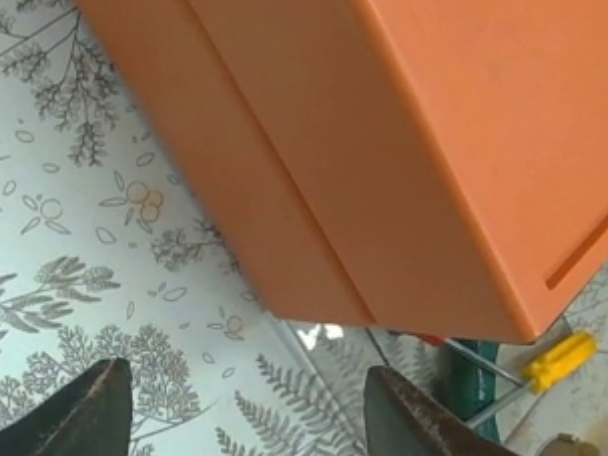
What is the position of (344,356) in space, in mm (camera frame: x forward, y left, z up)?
(378, -19, -62)

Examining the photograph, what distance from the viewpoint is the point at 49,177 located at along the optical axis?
0.992 ft

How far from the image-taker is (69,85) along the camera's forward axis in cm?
30.8

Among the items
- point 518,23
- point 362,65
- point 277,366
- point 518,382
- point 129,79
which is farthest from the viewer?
point 518,382

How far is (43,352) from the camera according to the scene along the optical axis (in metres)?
0.30

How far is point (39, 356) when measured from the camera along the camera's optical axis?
29.6cm

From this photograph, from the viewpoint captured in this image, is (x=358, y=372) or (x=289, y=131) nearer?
(x=289, y=131)

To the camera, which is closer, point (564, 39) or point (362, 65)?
point (362, 65)

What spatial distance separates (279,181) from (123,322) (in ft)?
0.31

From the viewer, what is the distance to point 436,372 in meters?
0.41

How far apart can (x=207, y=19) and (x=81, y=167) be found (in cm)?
9.3

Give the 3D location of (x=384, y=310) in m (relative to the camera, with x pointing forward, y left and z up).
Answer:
(0.278, -0.028, -0.029)

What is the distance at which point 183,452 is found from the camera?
0.33 metres

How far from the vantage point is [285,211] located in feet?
0.94

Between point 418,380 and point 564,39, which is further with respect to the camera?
point 418,380

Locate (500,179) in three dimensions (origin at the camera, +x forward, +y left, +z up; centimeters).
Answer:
(23.2, -5.6, 1.4)

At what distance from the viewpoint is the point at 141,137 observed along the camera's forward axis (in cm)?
32.5

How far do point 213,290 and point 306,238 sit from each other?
0.07 meters

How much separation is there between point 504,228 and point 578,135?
47 millimetres

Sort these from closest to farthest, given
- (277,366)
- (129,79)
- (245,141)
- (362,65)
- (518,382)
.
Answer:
(362,65), (245,141), (129,79), (277,366), (518,382)

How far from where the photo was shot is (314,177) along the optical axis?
0.854ft

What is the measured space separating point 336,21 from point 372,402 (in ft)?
0.36
